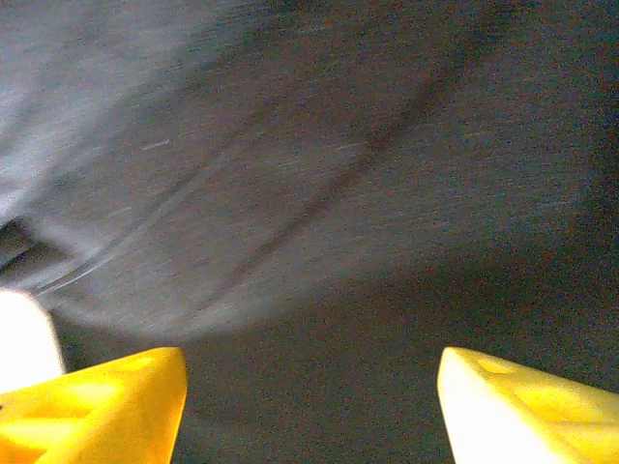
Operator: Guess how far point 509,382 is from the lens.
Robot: It's roughly 7.3 cm from the lens.
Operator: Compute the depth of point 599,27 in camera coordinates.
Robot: It's roughly 10.4 cm from the lens.
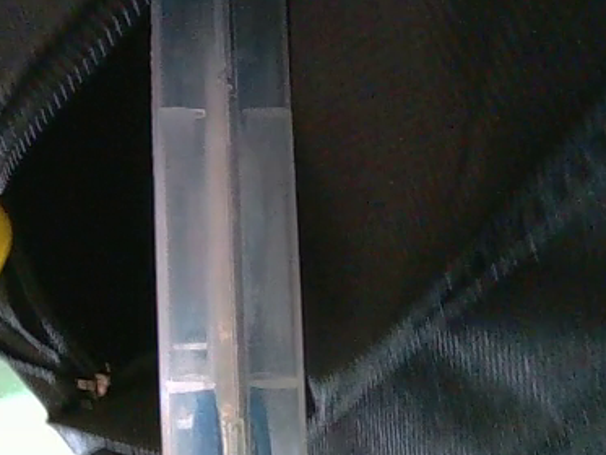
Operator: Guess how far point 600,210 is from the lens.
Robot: It's roughly 8.6 cm from the lens.
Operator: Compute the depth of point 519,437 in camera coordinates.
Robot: It's roughly 9.9 cm from the lens.
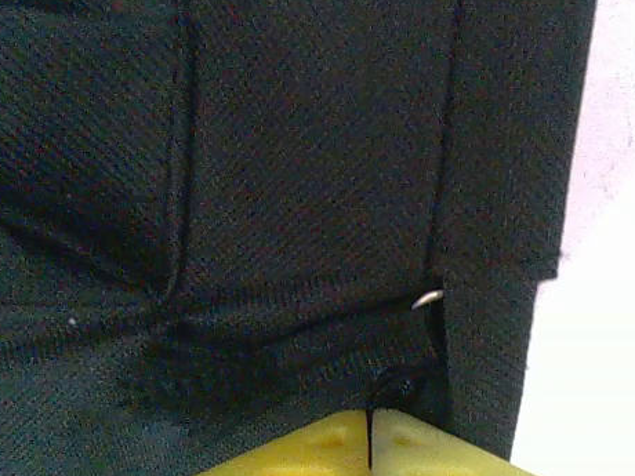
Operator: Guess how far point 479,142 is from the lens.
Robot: It's roughly 11.1 cm from the lens.
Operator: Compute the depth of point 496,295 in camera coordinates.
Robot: It's roughly 11.6 cm from the lens.
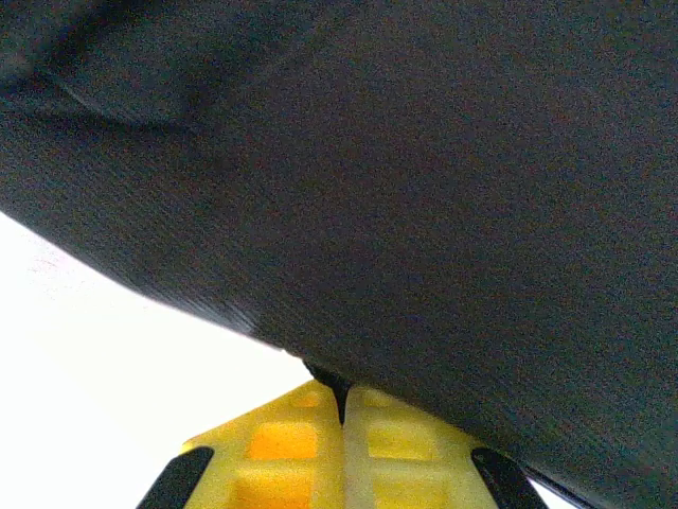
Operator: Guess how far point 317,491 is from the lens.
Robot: It's roughly 5.5 cm from the lens.
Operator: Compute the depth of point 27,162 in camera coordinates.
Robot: It's roughly 10.9 cm from the lens.
